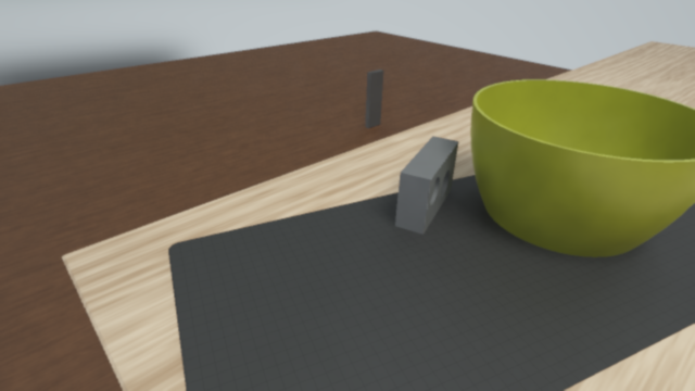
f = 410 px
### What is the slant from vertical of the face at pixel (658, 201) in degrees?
10°

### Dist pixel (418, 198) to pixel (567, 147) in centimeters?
22.3 cm

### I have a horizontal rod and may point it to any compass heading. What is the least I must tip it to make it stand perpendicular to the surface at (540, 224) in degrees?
21°

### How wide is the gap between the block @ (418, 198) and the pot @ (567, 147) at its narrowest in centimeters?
1.3 cm

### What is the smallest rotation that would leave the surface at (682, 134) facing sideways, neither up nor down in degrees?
6°

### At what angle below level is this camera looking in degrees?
31°

